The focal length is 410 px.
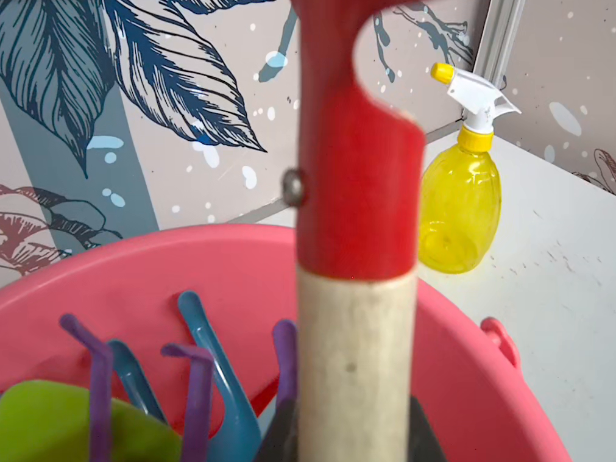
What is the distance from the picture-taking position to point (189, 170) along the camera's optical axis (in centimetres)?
45.9

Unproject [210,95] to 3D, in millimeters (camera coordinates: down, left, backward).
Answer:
(-135, 101, -435)

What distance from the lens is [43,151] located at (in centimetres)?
36.8

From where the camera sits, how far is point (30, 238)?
39.2 cm

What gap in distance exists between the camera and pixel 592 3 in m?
0.523

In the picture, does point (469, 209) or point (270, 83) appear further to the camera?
point (270, 83)

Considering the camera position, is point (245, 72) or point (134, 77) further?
point (245, 72)

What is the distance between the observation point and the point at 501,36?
2.080 ft

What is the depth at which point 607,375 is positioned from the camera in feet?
1.114

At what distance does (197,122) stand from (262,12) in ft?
0.425

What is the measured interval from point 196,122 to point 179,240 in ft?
0.953

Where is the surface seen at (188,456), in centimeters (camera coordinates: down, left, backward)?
(6.9, 3.9, -15.1)

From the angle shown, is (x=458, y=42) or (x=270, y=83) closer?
(x=270, y=83)

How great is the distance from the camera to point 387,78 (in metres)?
0.593

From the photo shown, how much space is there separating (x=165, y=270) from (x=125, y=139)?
0.268 m

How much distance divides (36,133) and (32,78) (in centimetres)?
4.2

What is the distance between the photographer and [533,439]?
0.124 meters

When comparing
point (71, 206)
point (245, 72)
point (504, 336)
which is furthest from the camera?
point (245, 72)

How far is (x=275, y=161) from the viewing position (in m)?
0.522

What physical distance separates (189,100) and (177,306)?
0.291 meters

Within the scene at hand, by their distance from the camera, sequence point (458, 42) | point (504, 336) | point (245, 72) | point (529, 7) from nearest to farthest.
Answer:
1. point (504, 336)
2. point (245, 72)
3. point (529, 7)
4. point (458, 42)

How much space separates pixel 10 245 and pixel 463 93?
0.407 meters

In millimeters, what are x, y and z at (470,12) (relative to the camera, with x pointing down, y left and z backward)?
(-350, -278, -642)
